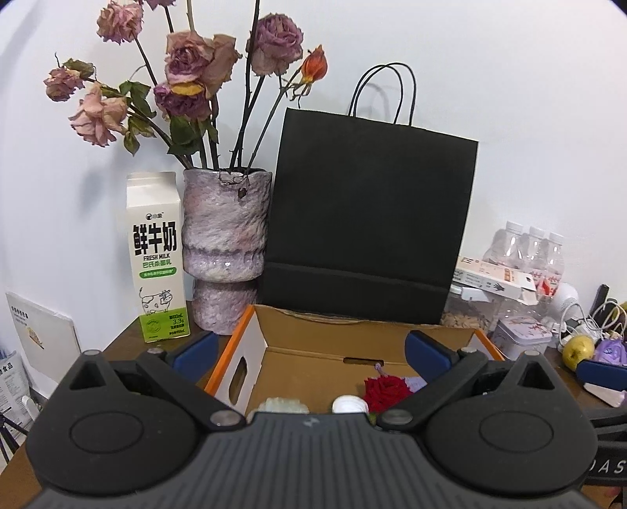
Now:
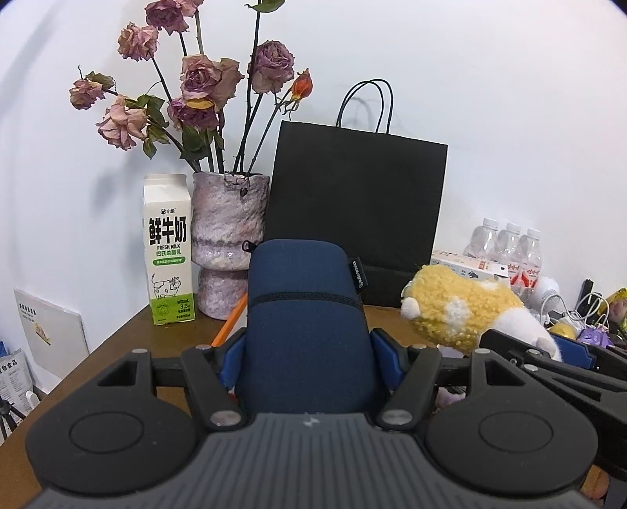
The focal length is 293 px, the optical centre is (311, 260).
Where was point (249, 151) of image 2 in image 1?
[248, 144]
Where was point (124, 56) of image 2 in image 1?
[105, 38]
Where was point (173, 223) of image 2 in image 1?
[160, 230]
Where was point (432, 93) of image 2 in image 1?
[455, 82]
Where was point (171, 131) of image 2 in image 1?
[158, 122]
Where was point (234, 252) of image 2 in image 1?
[232, 262]
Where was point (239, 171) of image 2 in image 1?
[237, 167]
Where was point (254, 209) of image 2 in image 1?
[254, 212]
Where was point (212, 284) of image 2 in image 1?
[208, 296]
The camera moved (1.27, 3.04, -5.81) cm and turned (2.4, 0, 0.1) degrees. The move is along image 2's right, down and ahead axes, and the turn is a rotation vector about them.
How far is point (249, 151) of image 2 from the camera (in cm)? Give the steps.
Same point in image 1: (248, 144)
Lens distortion: too large to triangulate
Depth ≈ 49.8 cm
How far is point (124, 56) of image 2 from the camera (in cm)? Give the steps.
Same point in image 1: (105, 38)
Lens distortion: too large to triangulate
Depth ≈ 29.1 cm
